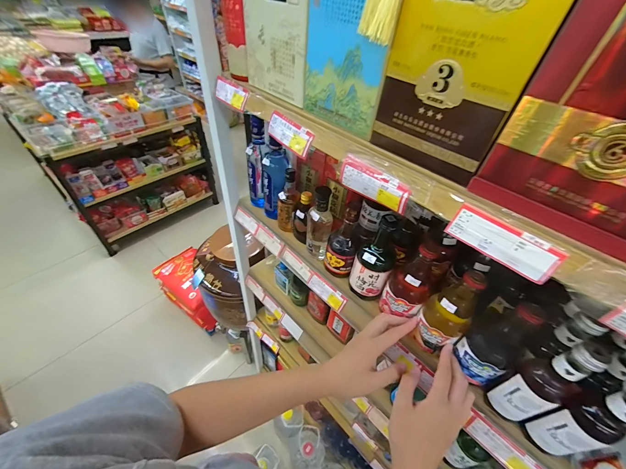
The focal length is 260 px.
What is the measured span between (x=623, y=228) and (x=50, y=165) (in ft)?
8.867

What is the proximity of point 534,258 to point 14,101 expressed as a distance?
9.572 ft

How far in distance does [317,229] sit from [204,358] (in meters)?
1.603

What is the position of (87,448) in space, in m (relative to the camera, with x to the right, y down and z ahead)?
(-0.175, 0.166, 0.204)

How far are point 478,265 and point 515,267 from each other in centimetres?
22.4

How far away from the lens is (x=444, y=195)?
0.903 feet

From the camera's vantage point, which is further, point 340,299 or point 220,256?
point 220,256

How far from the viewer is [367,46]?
0.284 meters

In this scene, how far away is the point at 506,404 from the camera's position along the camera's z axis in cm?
36.3

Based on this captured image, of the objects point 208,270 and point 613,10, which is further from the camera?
point 208,270

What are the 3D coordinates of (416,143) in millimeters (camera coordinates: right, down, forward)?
(112, -99, 286)

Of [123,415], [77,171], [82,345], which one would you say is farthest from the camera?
[77,171]

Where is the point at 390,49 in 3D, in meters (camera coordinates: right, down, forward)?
(0.078, -0.189, 0.269)

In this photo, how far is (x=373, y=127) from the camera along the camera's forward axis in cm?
32.1

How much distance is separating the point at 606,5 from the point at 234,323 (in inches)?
52.97

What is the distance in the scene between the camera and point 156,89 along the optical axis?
7.552ft

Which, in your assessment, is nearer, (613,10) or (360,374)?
(613,10)

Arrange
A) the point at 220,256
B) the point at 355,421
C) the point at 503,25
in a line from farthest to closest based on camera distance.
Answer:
the point at 220,256 → the point at 355,421 → the point at 503,25

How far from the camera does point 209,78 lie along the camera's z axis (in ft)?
1.625

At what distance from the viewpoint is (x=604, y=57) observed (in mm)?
175

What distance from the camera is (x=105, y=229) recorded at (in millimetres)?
1993

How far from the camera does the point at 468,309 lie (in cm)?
37.4

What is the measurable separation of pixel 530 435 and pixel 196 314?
1.523m
